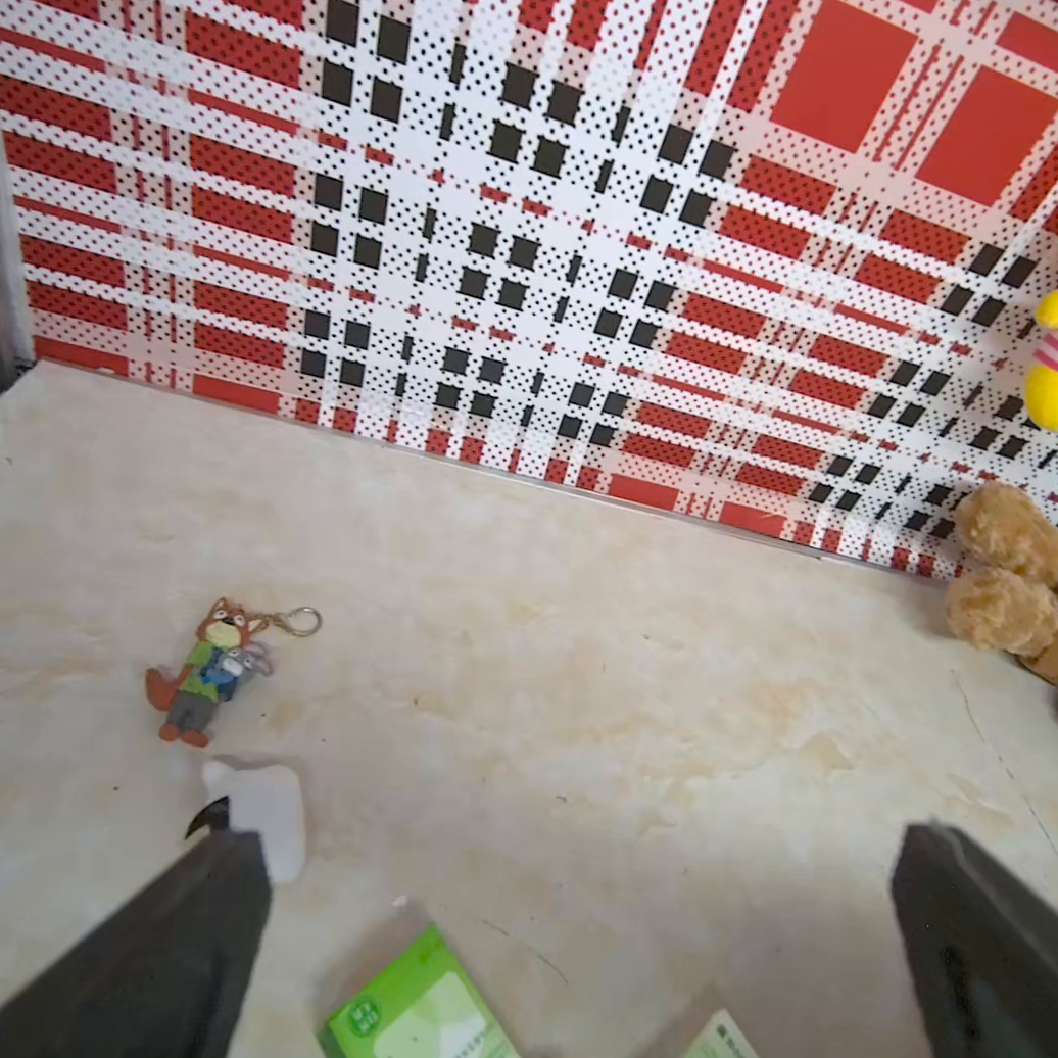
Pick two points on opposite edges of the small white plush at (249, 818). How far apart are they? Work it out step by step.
Physical span ≈ 4.5 cm
Edges: (203, 808), (305, 830)
Span in pixels = sqrt((305 - 203)^2 + (830 - 808)^2) = 104 px
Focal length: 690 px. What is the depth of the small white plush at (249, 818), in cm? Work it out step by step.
Depth = focal length * physical span / span in pixels = 690 * 4.5 / 104 = 29.9 cm
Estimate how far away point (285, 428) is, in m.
0.550
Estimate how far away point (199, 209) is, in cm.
48.7
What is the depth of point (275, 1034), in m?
0.278
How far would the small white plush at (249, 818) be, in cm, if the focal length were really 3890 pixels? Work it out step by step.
Depth = focal length * physical span / span in pixels = 3890 * 4.5 / 104 = 168.3 cm
